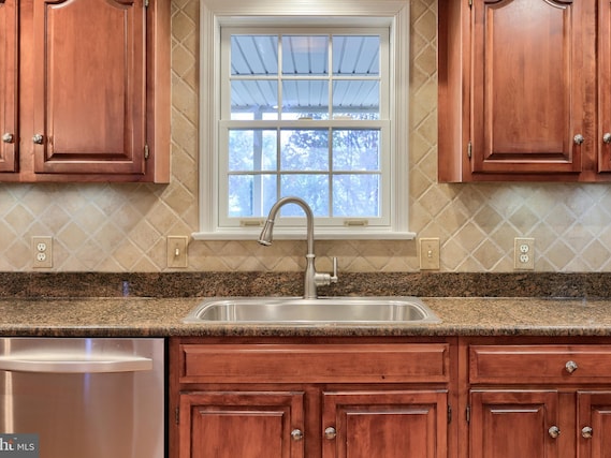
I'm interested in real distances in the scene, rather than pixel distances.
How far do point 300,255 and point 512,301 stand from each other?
2.94 feet

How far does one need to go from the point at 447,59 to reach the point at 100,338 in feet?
5.65

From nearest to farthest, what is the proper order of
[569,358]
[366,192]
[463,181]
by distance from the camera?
[569,358] → [463,181] → [366,192]

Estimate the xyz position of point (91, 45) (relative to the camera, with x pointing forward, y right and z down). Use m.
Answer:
(1.78, -0.78, -0.67)

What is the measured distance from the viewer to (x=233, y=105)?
219 cm

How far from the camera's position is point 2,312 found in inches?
67.9

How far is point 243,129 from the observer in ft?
7.07

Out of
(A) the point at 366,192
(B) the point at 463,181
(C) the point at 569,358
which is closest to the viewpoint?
(C) the point at 569,358

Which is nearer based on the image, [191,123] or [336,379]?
[336,379]

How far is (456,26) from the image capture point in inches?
73.5

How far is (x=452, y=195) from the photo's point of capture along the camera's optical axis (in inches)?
82.4

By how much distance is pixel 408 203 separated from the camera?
2.09m

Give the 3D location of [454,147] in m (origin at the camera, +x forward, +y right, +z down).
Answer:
(1.90, 0.59, -0.32)

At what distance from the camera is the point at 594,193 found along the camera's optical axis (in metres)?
2.08

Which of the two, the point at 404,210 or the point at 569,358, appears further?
the point at 404,210

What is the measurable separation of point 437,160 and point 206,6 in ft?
3.89

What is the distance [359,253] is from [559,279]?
0.87 metres

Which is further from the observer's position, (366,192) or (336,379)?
(366,192)

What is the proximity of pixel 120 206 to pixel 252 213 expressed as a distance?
0.57 meters

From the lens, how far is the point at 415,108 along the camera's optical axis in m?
2.09

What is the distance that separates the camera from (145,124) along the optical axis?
5.88 ft

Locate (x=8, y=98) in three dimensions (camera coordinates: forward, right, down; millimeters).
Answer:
(1778, -1090, -480)

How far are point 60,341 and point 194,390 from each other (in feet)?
1.46
